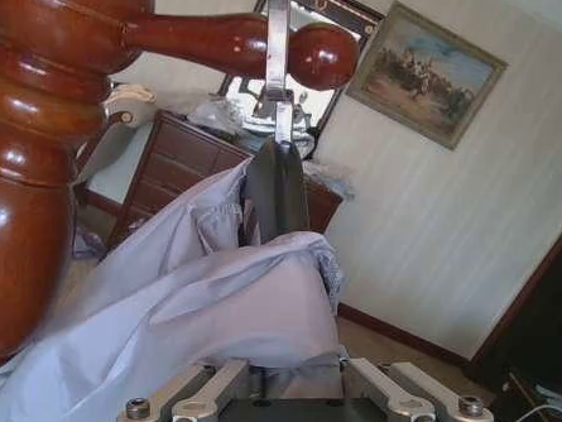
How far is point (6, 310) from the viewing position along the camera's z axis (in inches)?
11.03

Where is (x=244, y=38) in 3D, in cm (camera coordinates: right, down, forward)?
(-1.7, -7.8, 23.0)

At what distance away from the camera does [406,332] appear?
146.67 inches

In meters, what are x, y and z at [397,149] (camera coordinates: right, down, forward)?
(0.771, -0.404, 3.374)

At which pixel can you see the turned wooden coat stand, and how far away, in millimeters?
(20, 185), 271 millimeters

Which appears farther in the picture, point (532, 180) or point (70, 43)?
point (532, 180)

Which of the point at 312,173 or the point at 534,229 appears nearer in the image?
the point at 312,173

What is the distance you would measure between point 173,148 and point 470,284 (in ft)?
7.61

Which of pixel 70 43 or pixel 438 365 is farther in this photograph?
pixel 438 365

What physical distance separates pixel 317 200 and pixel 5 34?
2706mm

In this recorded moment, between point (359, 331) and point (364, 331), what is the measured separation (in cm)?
6.7

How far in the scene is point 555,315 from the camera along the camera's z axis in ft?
11.53

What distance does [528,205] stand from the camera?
11.409 ft

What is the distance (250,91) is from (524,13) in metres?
1.74

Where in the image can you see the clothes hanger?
(274,185)

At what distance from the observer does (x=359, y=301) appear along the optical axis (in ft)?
12.05

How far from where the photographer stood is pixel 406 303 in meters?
3.68

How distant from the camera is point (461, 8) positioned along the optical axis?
3.14 metres

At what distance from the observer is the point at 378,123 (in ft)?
10.91
